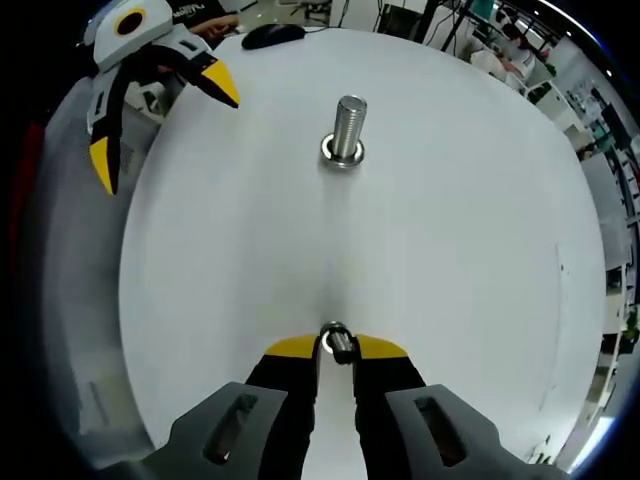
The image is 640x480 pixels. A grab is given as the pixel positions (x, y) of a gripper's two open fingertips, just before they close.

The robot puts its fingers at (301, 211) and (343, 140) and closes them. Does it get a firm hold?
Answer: No

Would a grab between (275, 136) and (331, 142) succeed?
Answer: No

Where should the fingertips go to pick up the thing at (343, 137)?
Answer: [[319, 128], [374, 140]]

